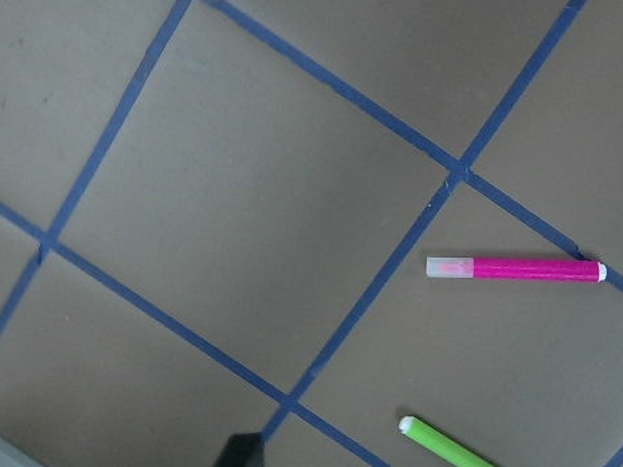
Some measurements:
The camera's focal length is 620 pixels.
Operator: Compute the distance along the gripper's forward axis from the finger tips to the pink pen at <516, 270>.
1: 0.305 m
2: 1.100 m
3: 0.579 m
Robot: 1: 0.305 m
Operator: Quick one: lateral offset from the jaws to the pink pen at <516, 270>?
1: right 0.070 m
2: left 0.070 m
Robot: 1: right 0.070 m
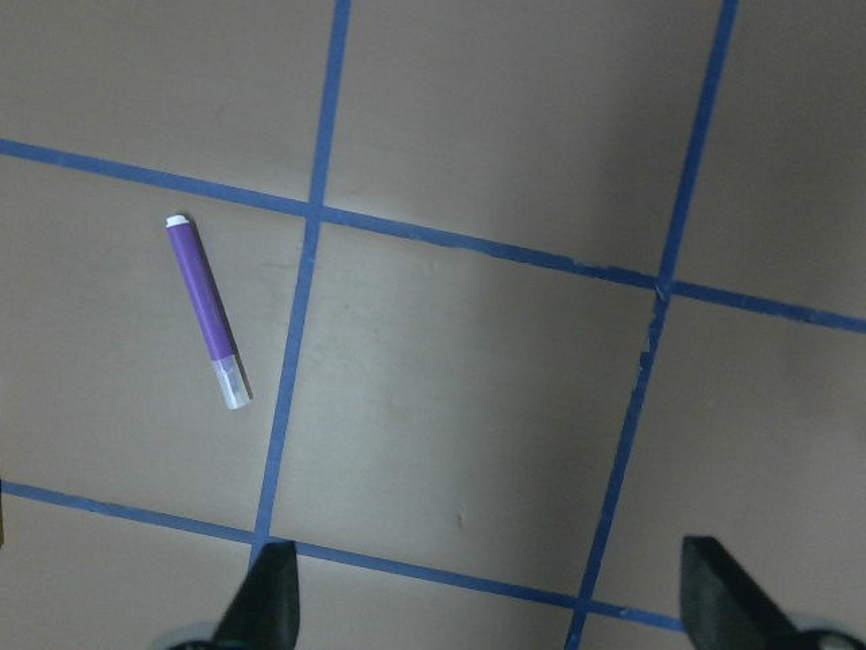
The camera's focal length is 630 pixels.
Operator: Compute the distance along the gripper's forward axis from the finger tips to the purple pen at <207, 313>.
1: 2.301 m
2: 0.548 m
3: 1.123 m
4: 0.268 m
Robot: 4: 0.268 m
Operator: Quick one: lateral offset from the jaws to the purple pen at <207, 313>?
1: left 0.169 m
2: right 0.169 m
Robot: 1: left 0.169 m
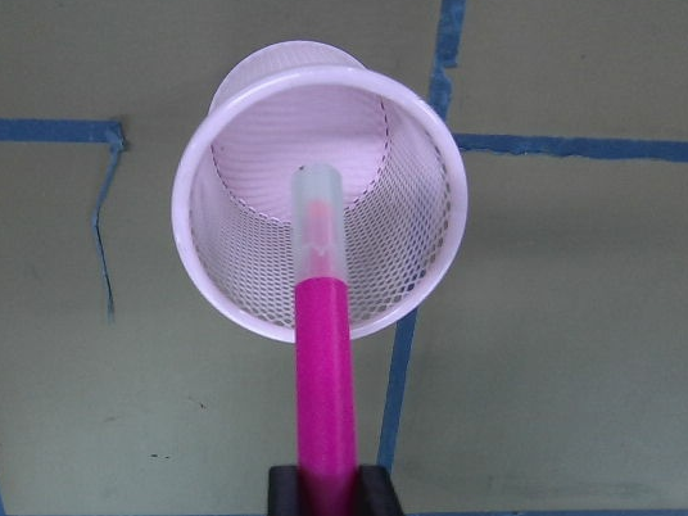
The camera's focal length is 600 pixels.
Operator: Compute the distance along the gripper's forward axis from the finger tips to the pink cup at <417, 236>.
1: 0.059 m
2: 0.032 m
Robot: 1: 0.059 m
Operator: Quick one: lateral offset from the jaws to the pink cup at <417, 236>?
1: left 0.035 m
2: right 0.035 m
Robot: 2: right 0.035 m
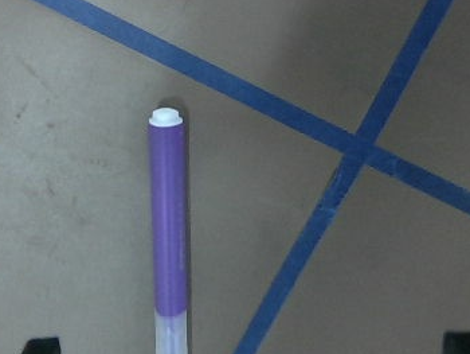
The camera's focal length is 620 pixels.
Operator: Compute the distance along the gripper's forward axis from the finger tips to the pen at <167, 245>.
1: 0.128 m
2: 0.247 m
3: 0.034 m
4: 0.066 m
Robot: 1: 0.128 m
Operator: Quick one: lateral offset from the jaws to the pen at <167, 245>?
1: left 0.029 m
2: right 0.029 m
Robot: 1: left 0.029 m
